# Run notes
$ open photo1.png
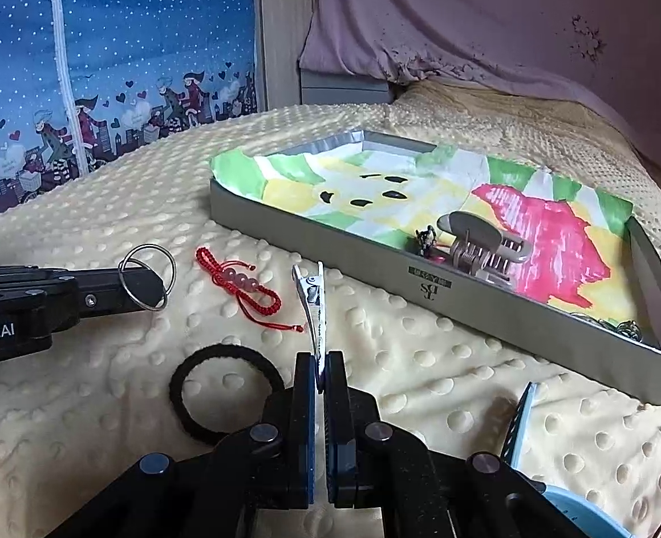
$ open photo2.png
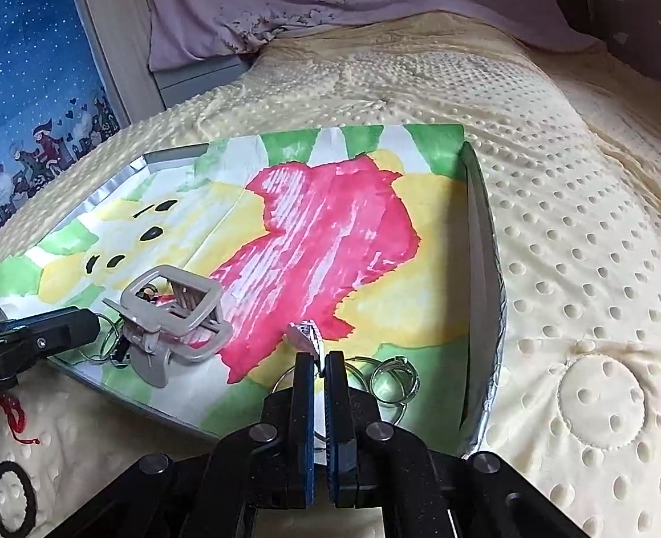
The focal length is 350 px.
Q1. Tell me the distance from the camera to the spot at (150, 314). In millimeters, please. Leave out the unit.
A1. 147

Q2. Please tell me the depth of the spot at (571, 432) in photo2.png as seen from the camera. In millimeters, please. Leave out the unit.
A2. 107

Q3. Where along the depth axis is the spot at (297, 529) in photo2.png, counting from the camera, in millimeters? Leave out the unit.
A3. 100

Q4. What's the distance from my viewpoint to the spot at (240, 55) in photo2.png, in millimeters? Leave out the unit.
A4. 1107

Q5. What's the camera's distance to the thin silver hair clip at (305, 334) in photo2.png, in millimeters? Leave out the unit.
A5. 152

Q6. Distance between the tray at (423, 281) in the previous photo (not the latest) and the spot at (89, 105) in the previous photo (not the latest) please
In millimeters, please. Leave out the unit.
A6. 905

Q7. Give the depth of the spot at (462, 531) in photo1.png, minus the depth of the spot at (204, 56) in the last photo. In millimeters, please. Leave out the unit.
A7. -1031

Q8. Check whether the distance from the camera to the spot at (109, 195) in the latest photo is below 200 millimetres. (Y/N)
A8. N

